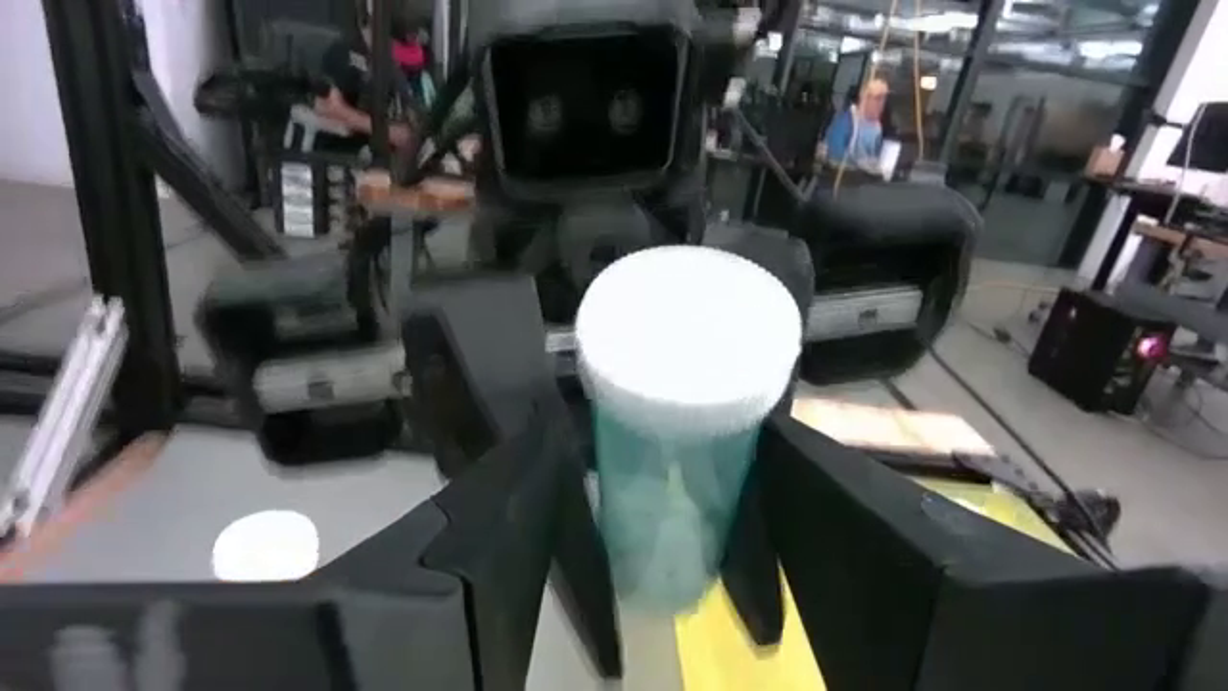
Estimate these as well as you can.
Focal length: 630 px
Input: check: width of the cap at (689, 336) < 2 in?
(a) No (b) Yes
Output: (b) Yes
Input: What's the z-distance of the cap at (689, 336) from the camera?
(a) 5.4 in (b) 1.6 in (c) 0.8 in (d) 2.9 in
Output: (d) 2.9 in
